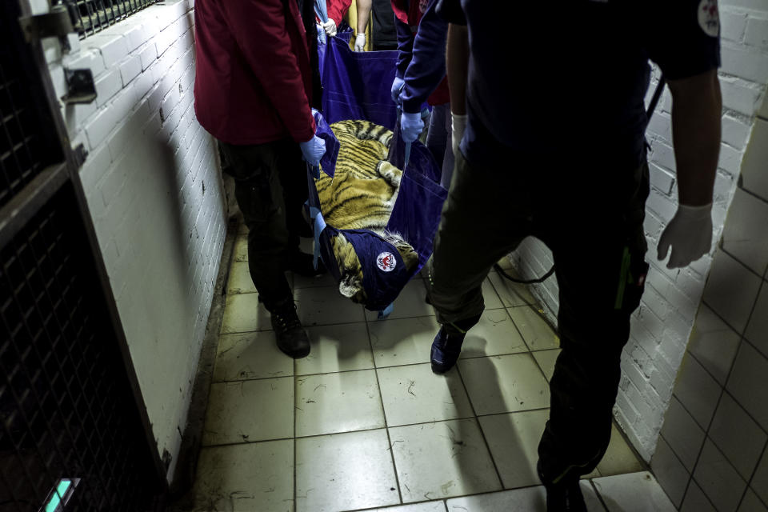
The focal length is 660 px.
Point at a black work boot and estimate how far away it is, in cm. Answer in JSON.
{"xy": [290, 331], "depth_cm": 244.3}
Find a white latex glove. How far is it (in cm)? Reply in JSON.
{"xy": [686, 235], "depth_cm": 158.1}
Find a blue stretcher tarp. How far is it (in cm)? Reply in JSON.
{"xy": [418, 178], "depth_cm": 245.6}
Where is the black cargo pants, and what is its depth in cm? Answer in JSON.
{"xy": [581, 272], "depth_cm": 165.9}
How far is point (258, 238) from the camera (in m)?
2.25
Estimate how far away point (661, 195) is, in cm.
190.1
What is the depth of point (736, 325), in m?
1.66
